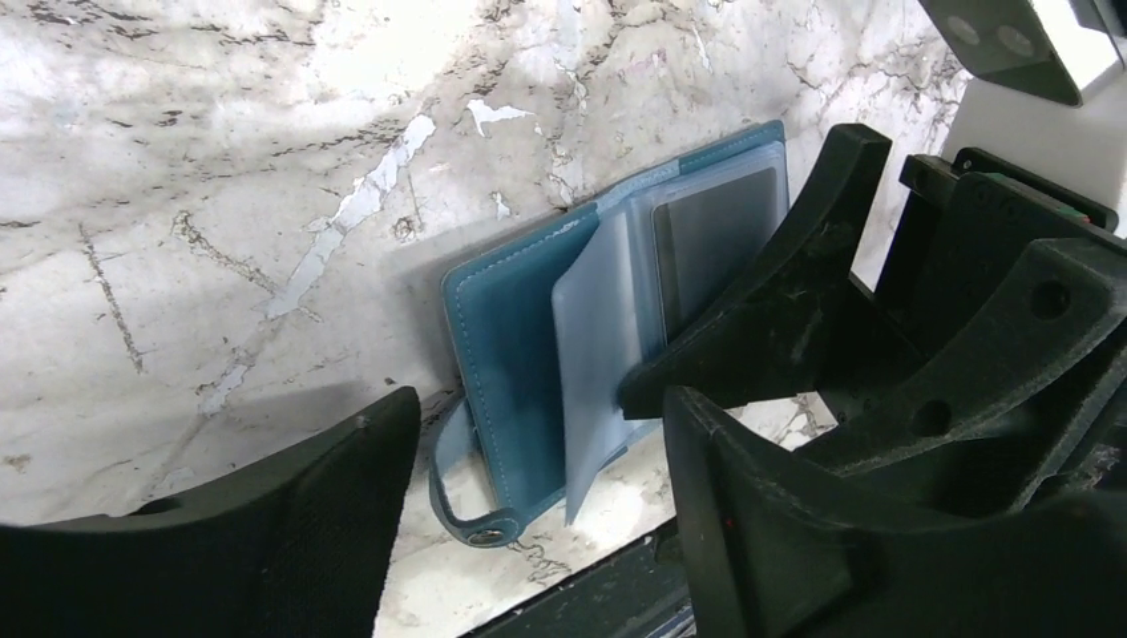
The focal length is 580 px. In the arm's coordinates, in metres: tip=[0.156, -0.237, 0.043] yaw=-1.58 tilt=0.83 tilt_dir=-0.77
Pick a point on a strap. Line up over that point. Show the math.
Strap: pixel (495, 528)
Spot straight below the gripper: (484, 365)
Error right in the picture ≈ 0.003 m
Error up in the picture ≈ -0.060 m
Picture right, in the arm's axes = (cos(yaw), sin(yaw)) = (cos(-1.58), sin(-1.58)) = (-0.009, -1.000)
Picture up, in the arm's axes = (-sin(yaw), cos(yaw)) = (1.000, -0.009)
Move = error right × picture right + error up × picture up = 0.003 × (-0.009, -1.000) + (-0.060) × (1.000, -0.009) = (-0.060, -0.002) m
Target = tip + move = (0.156, -0.237) + (-0.060, -0.002) = (0.096, -0.239) m
Length of the move = √((-0.060)² + (-0.002)²) = 0.060 m
Lined up to begin with (within 0.02 m)? 0.060 ≥ 0.02, so no
